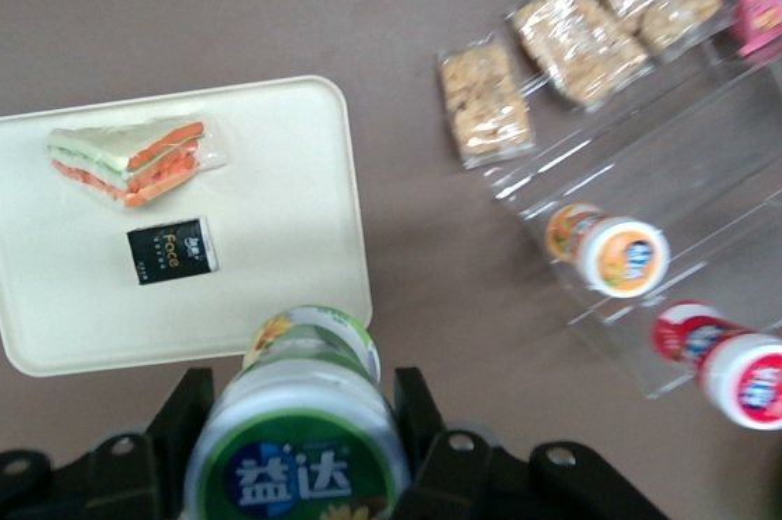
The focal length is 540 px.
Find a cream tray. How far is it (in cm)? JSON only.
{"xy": [42, 315], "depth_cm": 55.8}
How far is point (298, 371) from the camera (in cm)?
13.2
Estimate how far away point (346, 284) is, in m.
0.547
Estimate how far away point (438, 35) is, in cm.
51.1
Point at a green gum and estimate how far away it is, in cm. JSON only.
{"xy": [295, 439], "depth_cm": 12.3}
